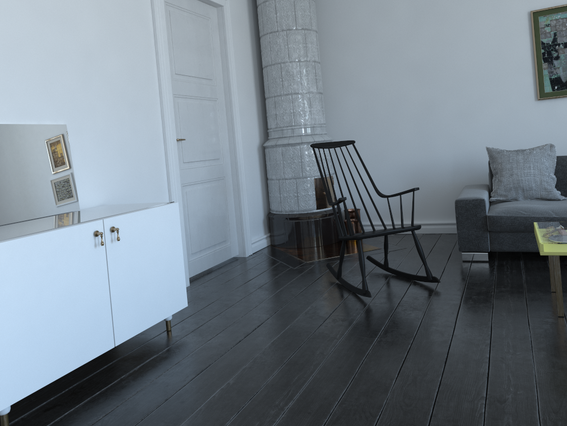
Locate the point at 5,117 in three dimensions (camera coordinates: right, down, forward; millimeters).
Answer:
(-1426, -489, 2532)

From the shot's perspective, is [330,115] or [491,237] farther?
[330,115]

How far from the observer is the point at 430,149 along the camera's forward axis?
4980 mm

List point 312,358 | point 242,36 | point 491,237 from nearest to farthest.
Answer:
point 312,358 → point 491,237 → point 242,36

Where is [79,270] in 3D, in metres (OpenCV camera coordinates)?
(-0.91, 0.25, 2.27)

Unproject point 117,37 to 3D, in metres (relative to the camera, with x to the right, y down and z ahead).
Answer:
(-1.12, -1.17, 3.26)

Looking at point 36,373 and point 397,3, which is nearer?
point 36,373

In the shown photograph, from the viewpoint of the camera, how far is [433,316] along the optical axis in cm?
284

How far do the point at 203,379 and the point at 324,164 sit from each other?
2993mm

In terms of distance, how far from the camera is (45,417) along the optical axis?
6.96ft

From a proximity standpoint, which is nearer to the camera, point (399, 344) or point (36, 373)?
point (36, 373)

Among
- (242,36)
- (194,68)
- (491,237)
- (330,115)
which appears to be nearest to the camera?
(491,237)

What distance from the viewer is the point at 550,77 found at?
14.6 feet

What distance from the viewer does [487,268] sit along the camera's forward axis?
3675 mm

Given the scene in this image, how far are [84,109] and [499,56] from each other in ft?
12.1

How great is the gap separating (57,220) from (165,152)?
302cm

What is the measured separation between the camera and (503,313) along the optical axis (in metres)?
2.80

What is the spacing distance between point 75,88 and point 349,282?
2.23 meters

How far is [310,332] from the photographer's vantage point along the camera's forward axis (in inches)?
109

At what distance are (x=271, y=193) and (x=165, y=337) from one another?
2.46m

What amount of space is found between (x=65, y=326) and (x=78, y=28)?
180 centimetres

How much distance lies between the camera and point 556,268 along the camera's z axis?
8.66 feet

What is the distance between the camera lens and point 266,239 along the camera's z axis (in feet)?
17.1
